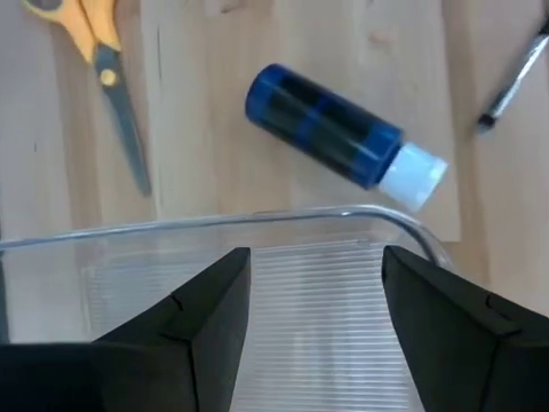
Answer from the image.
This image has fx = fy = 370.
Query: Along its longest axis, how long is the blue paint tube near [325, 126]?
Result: 9.8 cm
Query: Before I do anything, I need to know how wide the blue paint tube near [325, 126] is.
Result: 3.1 cm
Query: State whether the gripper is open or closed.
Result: open
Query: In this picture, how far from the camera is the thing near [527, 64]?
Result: 17.3 cm
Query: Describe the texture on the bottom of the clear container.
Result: parallel ridges
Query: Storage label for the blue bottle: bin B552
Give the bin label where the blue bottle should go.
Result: B552
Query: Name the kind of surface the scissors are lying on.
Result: a light wooden surface
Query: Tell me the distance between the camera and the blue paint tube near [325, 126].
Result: 17.4 cm
